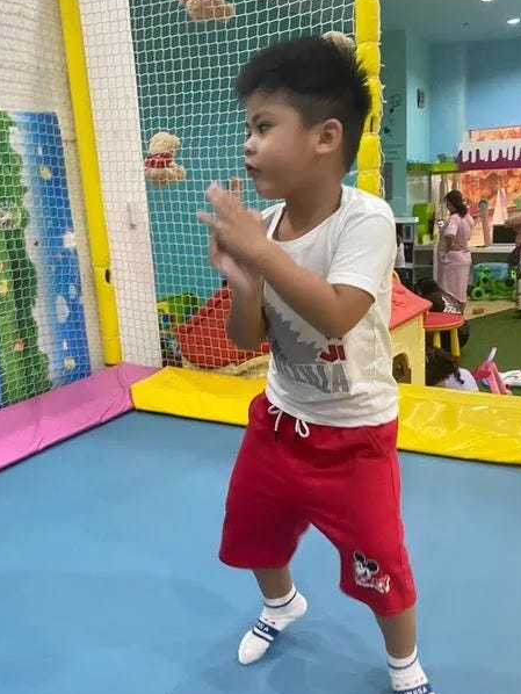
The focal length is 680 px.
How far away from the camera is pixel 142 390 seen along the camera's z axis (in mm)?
2745

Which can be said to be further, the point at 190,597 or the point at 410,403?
the point at 410,403

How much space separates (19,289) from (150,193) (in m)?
0.76

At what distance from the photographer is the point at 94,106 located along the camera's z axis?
2.95m

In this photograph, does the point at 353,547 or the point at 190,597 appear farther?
the point at 190,597

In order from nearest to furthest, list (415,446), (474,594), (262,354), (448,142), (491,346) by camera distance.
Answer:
(474,594), (415,446), (262,354), (491,346), (448,142)

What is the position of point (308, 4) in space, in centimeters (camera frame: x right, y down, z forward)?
(33, -236, 472)

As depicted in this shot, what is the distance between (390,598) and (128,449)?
1.44 metres

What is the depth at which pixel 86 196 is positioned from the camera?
9.70 ft

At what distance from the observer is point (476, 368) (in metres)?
4.26

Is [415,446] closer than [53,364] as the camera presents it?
Yes

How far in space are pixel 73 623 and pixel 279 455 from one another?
66 centimetres

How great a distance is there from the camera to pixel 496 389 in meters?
3.20

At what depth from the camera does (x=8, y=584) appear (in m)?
1.58

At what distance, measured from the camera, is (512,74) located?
8.49 meters

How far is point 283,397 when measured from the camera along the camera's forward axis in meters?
1.11

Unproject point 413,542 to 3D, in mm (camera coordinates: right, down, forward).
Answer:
(374, 478, 1656)

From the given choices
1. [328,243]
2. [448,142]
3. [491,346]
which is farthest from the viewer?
[448,142]

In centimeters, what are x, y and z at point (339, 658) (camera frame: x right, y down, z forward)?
(15, 59, 128)

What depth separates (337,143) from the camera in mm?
980

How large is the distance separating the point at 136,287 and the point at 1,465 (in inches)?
45.2

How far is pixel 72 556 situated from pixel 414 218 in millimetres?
6011

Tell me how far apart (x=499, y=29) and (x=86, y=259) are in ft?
22.4
